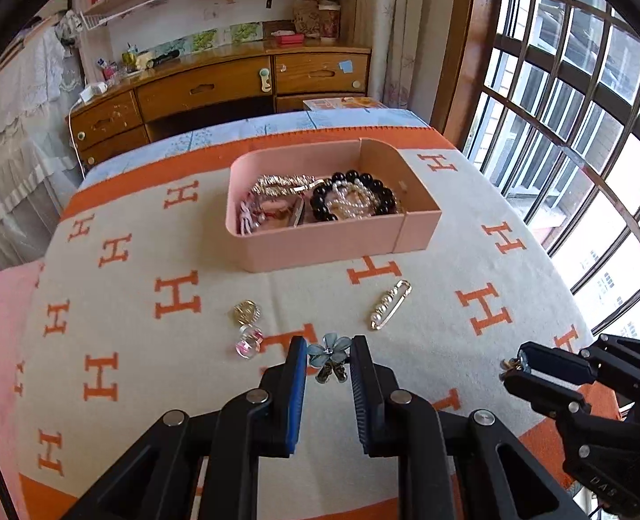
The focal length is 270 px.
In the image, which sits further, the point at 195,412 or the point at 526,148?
the point at 526,148

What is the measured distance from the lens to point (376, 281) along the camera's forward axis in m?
0.229

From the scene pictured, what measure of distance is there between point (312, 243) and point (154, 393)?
0.576 feet

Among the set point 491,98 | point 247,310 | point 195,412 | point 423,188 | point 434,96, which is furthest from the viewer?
point 434,96

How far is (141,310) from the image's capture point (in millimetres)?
208

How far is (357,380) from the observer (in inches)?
3.66

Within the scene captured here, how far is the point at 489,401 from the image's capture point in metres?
0.160

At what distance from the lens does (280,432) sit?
0.218 feet

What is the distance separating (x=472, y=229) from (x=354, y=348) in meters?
0.236

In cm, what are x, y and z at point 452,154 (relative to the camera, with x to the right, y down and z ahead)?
(20.7, -17.0, 37.5)

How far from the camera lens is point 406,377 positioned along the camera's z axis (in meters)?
0.177

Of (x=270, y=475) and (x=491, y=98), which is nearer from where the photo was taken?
(x=270, y=475)

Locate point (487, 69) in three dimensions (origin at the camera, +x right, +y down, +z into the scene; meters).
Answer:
(0.494, -0.584, 0.554)

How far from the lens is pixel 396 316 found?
0.684ft

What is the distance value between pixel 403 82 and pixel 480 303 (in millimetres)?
937

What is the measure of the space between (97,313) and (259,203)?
0.667 feet

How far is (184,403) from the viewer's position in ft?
0.531

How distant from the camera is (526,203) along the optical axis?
1251 millimetres

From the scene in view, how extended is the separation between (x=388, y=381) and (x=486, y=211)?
29.6 centimetres

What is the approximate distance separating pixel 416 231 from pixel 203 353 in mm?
203

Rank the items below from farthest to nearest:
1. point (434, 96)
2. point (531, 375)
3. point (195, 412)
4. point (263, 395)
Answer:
point (434, 96), point (195, 412), point (531, 375), point (263, 395)

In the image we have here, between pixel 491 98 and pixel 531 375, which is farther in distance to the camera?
pixel 491 98

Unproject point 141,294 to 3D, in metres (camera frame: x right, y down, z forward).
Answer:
(-0.170, 0.030, 0.218)
